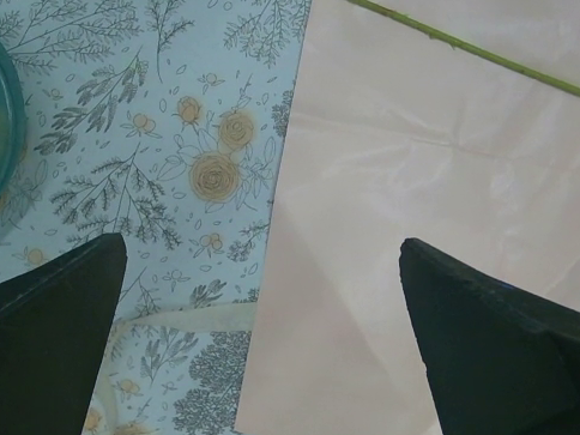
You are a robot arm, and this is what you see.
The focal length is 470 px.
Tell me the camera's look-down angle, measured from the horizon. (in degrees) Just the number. 77
